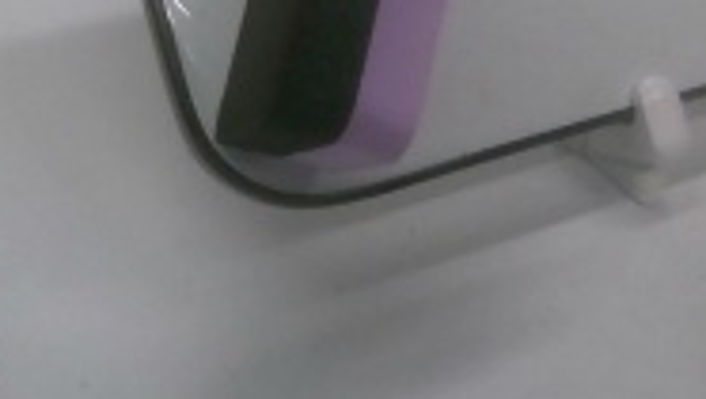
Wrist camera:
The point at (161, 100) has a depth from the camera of 27.0 cm.
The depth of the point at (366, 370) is 19.4 cm.
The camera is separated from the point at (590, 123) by 22.4 cm.
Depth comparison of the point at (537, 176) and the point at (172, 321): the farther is the point at (537, 176).
